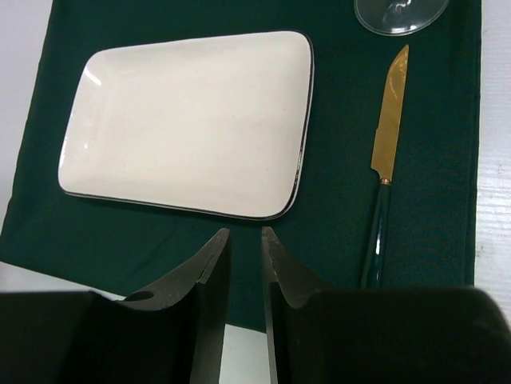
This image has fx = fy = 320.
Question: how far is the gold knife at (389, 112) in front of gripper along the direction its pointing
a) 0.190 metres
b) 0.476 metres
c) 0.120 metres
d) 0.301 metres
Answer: c

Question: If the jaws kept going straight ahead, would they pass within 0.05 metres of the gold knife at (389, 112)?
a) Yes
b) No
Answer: b

